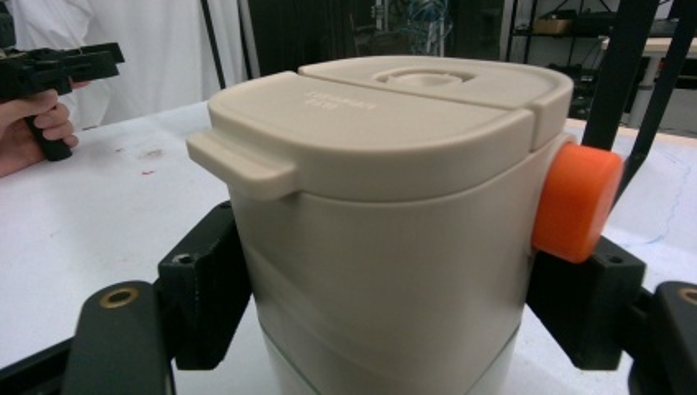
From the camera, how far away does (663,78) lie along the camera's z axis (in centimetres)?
28.4

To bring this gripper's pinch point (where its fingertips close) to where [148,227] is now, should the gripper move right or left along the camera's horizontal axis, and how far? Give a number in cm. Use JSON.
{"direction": "left", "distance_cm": 15.8}

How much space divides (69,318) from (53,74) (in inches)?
9.92

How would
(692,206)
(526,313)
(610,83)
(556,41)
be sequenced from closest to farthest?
(610,83) → (526,313) → (692,206) → (556,41)

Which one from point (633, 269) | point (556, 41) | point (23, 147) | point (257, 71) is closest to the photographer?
point (633, 269)

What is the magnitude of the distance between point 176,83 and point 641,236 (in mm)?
1833

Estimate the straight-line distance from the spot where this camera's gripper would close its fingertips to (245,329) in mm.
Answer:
107

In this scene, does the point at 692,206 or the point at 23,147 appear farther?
the point at 23,147

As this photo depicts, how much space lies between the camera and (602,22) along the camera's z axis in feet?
7.63

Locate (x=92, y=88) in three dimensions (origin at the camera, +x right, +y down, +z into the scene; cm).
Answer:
(-102.5, -43.4, 142.1)

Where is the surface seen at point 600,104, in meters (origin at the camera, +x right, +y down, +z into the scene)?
(0.108, -0.039, 0.151)

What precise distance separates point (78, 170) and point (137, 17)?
58.51 inches

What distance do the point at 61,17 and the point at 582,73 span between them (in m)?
3.11

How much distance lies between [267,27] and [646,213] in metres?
1.99

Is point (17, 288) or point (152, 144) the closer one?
point (17, 288)

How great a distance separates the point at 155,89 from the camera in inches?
63.60

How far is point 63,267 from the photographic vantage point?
0.23 meters

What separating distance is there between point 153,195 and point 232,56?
167.5 cm

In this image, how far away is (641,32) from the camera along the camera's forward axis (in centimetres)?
13.4

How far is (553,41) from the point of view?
2808 millimetres

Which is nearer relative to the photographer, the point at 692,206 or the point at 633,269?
the point at 633,269

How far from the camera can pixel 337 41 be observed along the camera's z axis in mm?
1474

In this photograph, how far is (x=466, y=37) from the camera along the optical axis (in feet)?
7.31

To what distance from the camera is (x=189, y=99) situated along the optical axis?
1.71 meters

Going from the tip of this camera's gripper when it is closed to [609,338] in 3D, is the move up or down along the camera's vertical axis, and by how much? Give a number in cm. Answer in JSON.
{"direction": "down", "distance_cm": 2.1}

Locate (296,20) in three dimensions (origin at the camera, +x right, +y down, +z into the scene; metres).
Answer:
(-0.288, -0.981, 1.986)

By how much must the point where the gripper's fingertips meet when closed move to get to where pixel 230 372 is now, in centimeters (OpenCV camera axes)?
(-6.1, 7.2, 4.6)
